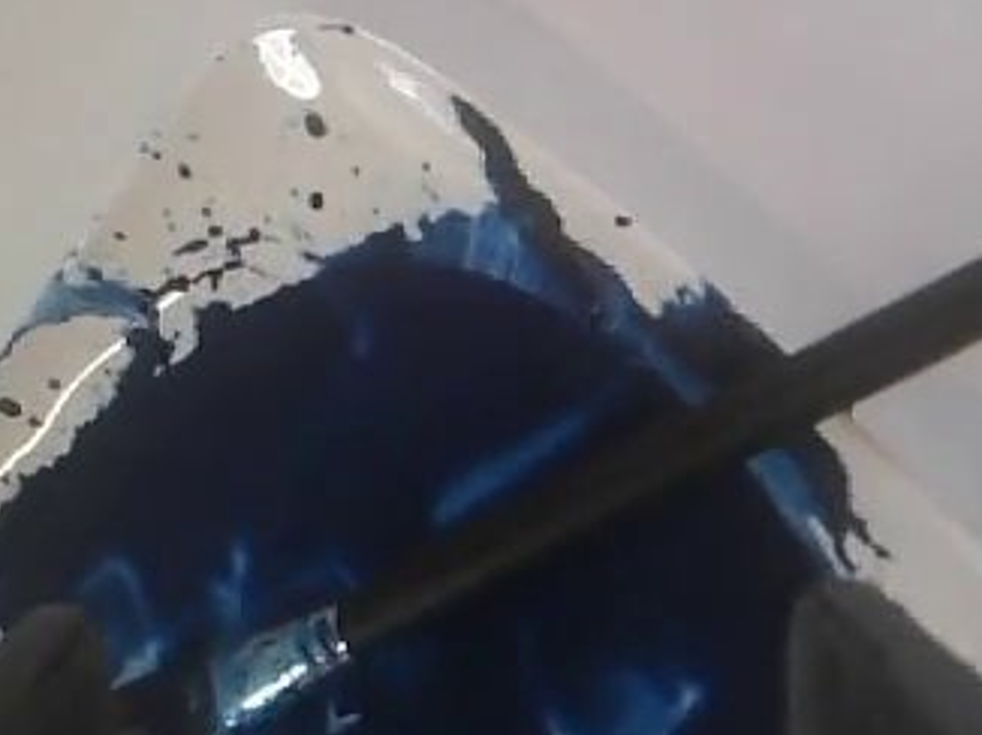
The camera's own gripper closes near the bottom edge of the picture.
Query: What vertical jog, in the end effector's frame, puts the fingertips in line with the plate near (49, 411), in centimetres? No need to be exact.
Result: down: 6
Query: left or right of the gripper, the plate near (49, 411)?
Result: left
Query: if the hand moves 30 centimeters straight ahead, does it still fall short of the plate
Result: no
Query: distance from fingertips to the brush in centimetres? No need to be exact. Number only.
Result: 15
